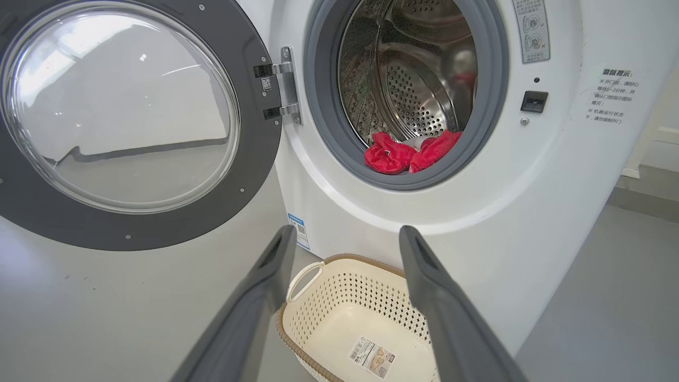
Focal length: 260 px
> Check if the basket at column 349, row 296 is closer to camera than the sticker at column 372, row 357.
no
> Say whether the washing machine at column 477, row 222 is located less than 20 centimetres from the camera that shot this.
no
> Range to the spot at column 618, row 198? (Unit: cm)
74.8 centimetres
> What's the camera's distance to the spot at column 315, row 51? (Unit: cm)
44.3 centimetres
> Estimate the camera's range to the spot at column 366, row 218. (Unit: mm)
524 millimetres
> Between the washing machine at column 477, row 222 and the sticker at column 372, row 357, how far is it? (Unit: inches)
13.2 inches
